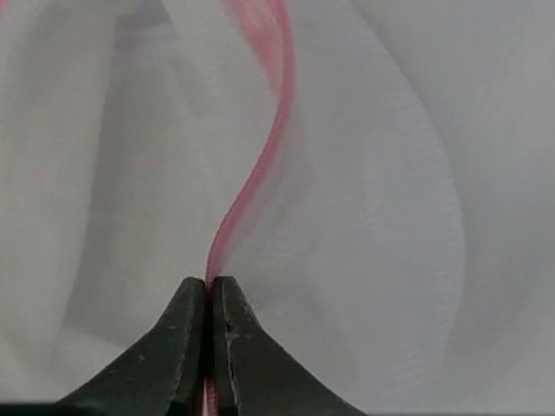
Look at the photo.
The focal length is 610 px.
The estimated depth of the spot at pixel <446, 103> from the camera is 23.3 centimetres.
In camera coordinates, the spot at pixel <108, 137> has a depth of 21.1 centimetres.
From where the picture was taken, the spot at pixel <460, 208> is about 23.7 centimetres away.
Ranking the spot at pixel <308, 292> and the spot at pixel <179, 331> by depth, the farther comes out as the spot at pixel <308, 292>.
